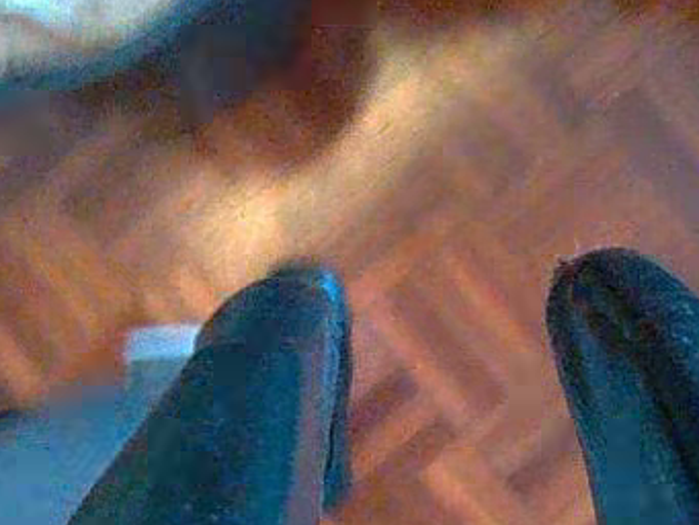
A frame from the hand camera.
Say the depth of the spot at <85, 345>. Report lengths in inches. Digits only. 26.9
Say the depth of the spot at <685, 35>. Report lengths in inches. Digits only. 24.2
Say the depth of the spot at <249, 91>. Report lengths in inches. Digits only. 25.8
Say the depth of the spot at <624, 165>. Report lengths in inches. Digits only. 24.7
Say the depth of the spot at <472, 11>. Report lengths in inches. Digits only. 24.7
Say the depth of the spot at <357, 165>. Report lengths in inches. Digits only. 25.5
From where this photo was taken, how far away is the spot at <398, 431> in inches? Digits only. 25.6
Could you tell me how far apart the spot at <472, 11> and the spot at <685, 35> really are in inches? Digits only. 6.6
